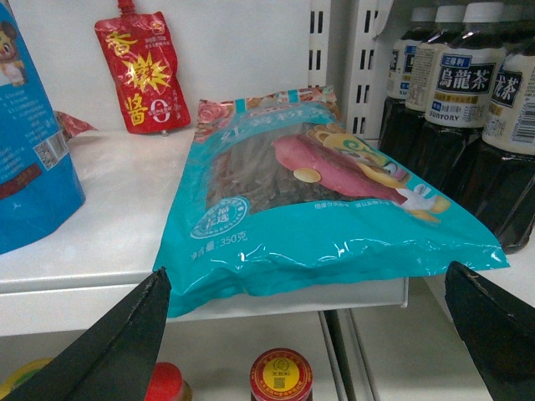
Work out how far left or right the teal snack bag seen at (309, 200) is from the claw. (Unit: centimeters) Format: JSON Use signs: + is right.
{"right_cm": 1.5}
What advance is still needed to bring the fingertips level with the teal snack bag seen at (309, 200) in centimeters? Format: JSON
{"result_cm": 12.0}
